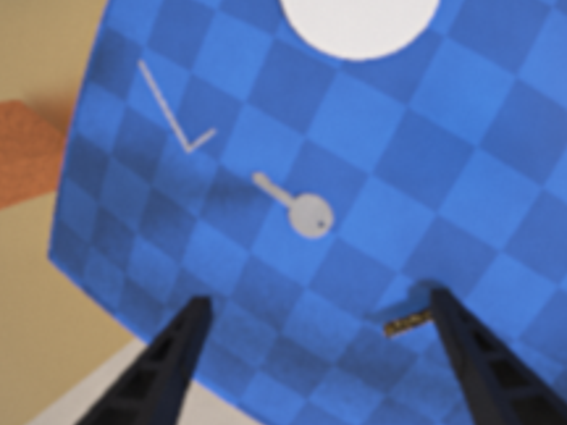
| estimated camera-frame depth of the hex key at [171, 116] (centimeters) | 28.6 |
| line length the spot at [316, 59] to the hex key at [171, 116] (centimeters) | 10.7 |
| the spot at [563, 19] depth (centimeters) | 18.1 |
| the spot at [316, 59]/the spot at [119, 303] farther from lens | spot at [119, 303] |
